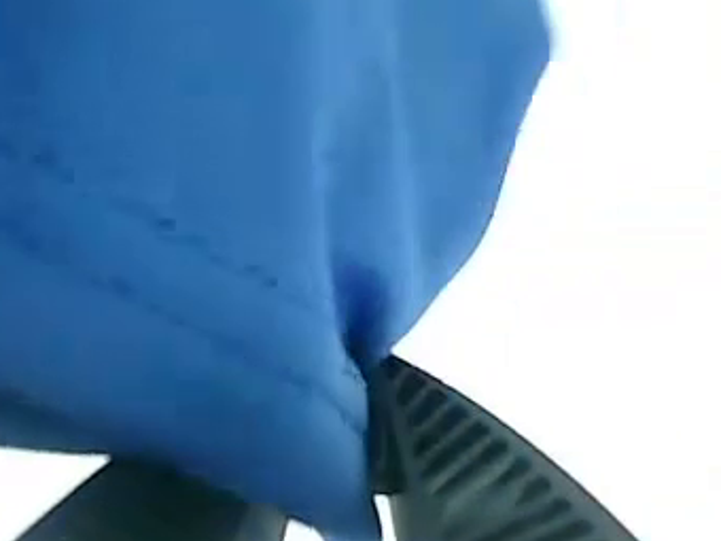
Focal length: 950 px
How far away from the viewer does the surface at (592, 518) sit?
Looks like 96 mm.

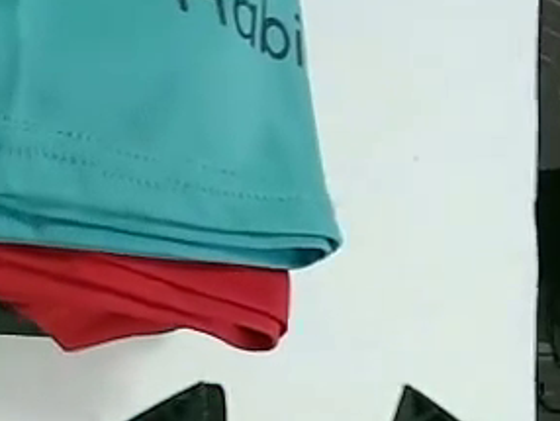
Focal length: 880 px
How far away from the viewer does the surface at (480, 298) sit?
Looks like 409 mm.

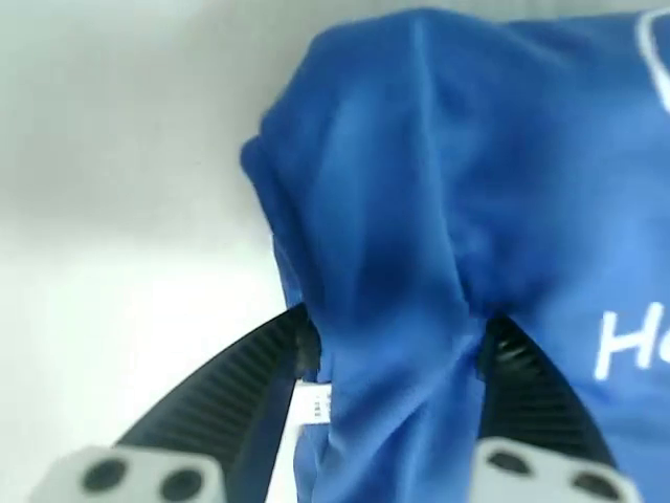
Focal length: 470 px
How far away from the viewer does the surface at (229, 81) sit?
Looks like 123 mm.

